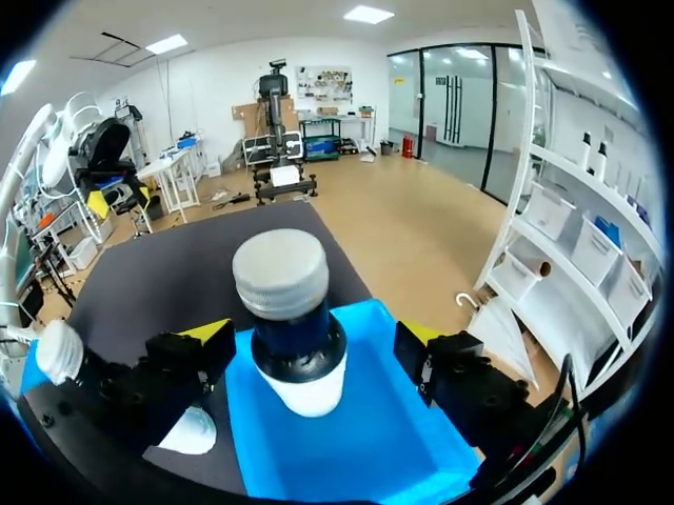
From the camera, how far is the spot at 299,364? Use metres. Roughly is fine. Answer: The spot at 299,364 sits about 0.1 m away.
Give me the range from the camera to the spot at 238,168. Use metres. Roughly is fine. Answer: About 3.6 m.
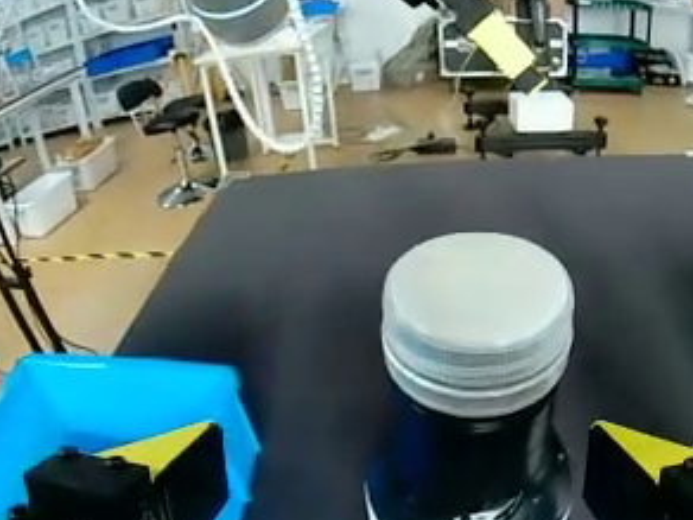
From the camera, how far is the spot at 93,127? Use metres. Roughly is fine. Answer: The spot at 93,127 sits about 4.2 m away.
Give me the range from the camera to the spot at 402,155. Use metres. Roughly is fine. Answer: About 2.7 m.
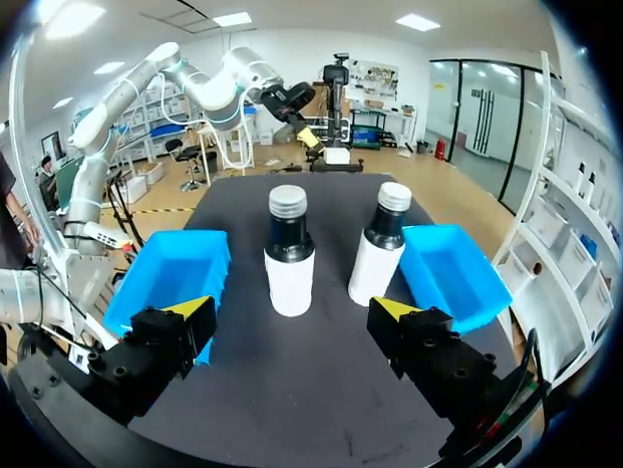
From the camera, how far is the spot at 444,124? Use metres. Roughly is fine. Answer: The spot at 444,124 sits about 3.5 m away.
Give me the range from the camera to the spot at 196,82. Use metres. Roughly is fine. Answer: About 0.5 m.
